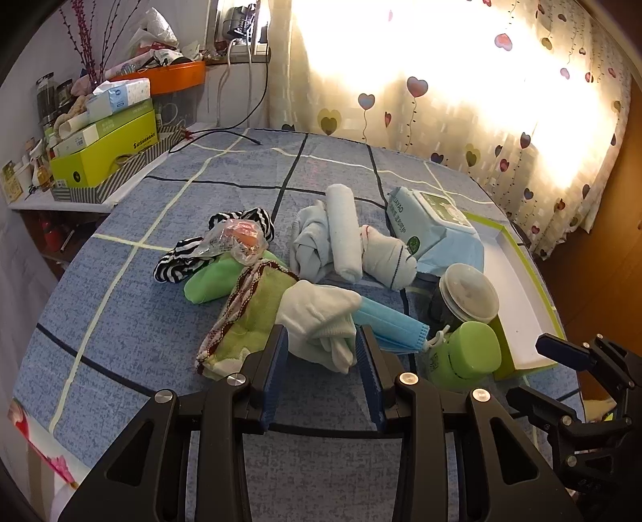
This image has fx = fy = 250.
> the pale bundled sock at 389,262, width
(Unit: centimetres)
approximately 4.8 centimeters
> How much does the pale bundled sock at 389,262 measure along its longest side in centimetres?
approximately 6.8 centimeters
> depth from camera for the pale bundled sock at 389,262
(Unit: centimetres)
approximately 24.4 centimeters
